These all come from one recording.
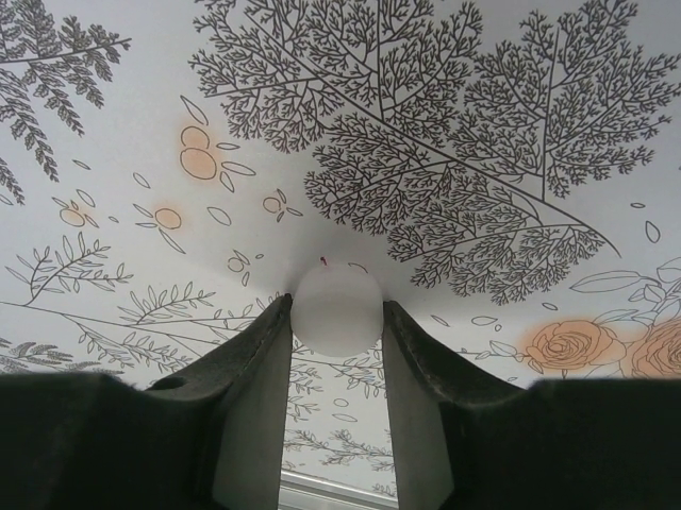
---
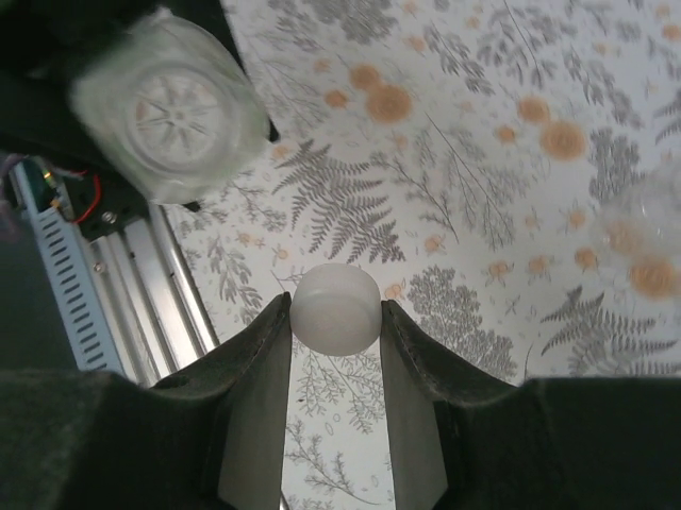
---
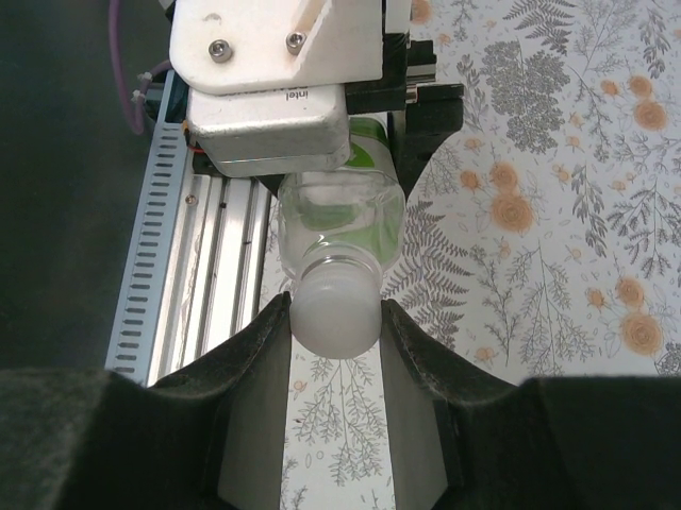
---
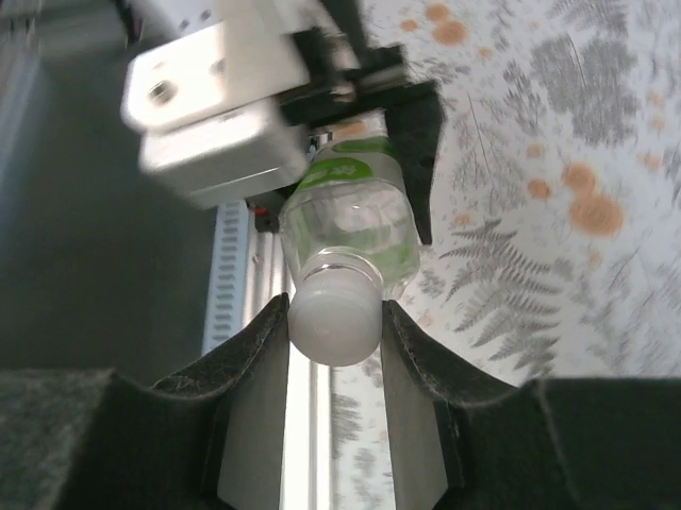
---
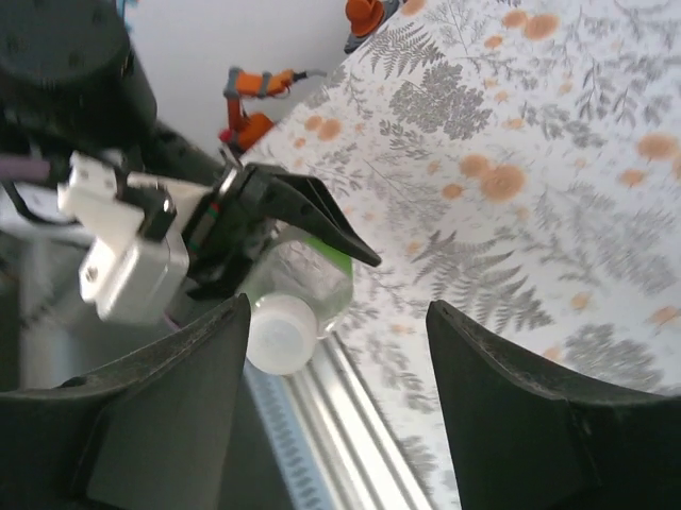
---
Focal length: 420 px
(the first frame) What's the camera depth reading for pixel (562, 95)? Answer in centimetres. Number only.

10.3

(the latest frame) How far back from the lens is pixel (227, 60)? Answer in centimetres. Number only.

66.1

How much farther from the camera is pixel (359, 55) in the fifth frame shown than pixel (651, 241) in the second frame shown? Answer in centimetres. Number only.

29.8

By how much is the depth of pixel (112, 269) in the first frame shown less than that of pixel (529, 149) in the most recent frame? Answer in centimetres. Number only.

31.0

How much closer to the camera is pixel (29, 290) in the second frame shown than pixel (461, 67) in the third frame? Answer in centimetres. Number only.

7.3

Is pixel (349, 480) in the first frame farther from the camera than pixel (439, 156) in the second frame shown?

no

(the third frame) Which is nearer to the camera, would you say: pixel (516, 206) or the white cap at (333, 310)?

white cap at (333, 310)

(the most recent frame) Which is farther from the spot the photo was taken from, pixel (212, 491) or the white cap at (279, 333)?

white cap at (279, 333)

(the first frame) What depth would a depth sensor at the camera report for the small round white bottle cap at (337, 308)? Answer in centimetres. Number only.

13.5

